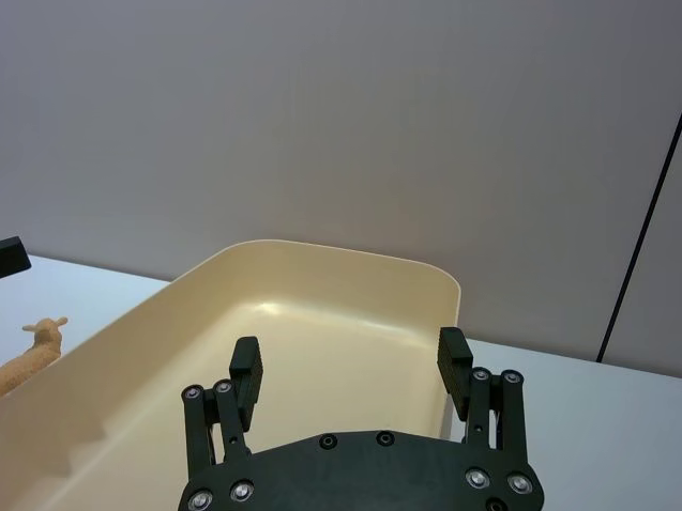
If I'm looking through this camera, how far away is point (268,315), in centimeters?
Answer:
47.0 centimeters
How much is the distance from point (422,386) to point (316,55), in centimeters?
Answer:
30.8 centimeters
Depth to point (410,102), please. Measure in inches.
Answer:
14.3 inches
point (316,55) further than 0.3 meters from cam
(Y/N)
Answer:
Y
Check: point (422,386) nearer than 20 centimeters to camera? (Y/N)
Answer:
N
